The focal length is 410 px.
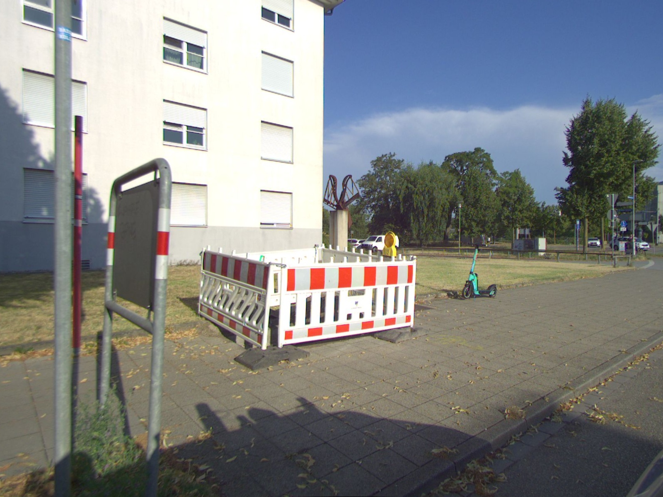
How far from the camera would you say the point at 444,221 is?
50.5 metres

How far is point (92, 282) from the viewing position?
32.9ft

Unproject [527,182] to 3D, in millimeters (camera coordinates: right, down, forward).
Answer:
(28995, -9466, 59544)

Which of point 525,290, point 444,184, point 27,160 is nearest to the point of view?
point 525,290

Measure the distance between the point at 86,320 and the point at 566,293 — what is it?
1018 centimetres

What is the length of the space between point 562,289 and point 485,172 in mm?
42666

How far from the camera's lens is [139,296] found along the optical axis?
821 centimetres

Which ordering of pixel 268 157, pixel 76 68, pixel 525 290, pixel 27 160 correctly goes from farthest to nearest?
pixel 268 157
pixel 27 160
pixel 525 290
pixel 76 68

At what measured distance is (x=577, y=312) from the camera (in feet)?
25.0

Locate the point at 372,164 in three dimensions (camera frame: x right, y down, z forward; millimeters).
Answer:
(6030, -11865, 59719)

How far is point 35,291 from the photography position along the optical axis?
8.48 meters

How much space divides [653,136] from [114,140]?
113 ft

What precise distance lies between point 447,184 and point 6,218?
4541cm

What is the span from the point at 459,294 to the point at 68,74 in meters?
8.83

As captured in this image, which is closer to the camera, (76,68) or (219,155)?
(76,68)

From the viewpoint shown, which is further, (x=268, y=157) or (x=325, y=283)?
(x=268, y=157)

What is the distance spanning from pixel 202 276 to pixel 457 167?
56.0 metres

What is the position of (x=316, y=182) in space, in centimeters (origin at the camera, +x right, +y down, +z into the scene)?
(-64, -285, 1829)

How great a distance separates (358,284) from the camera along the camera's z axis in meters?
5.31

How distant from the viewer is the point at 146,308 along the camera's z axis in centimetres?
682

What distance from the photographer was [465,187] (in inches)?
2023

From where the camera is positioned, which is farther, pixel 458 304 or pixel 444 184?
pixel 444 184

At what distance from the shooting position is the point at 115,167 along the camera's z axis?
13327mm
